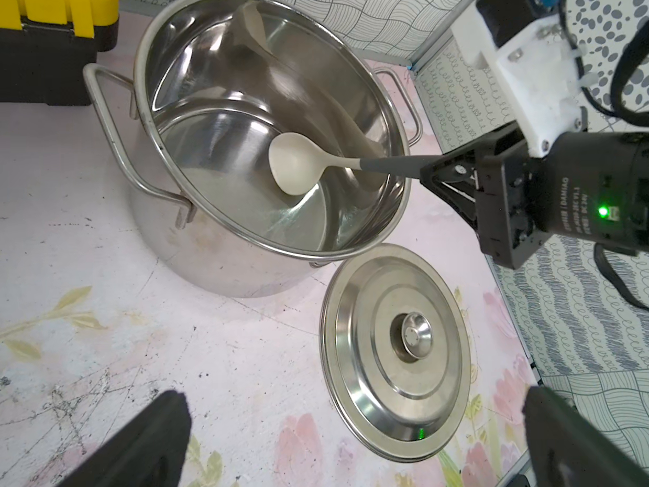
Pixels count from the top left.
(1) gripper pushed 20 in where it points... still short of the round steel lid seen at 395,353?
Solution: Nope.
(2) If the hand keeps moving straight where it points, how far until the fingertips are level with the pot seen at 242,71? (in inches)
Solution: 15.5 in.
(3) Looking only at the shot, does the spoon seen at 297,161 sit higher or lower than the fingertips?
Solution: Higher.
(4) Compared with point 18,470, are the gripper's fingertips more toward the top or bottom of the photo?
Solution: Top.
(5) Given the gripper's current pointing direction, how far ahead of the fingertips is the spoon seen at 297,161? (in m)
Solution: 0.383 m.
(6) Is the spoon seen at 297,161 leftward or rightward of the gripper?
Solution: Left.
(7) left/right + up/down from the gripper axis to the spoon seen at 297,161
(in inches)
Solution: Left 3.0 in and down 2.8 in.
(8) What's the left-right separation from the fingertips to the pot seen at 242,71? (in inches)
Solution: Left 5.4 in.
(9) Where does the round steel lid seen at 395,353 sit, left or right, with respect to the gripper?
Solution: Right.
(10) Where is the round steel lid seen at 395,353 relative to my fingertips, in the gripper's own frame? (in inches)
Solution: Right 2.1 in, down 11.2 in and forward 10.8 in.
